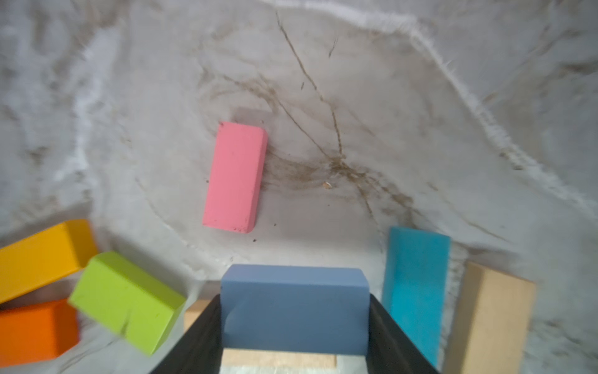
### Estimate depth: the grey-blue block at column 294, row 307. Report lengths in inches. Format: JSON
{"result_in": 3.2}

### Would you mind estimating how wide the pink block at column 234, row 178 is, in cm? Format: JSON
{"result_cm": 3.1}

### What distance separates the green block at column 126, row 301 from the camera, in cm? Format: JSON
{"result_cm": 12.5}

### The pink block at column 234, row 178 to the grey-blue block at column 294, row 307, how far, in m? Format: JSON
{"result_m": 0.074}

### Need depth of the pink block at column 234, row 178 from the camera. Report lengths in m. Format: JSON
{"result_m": 0.126}

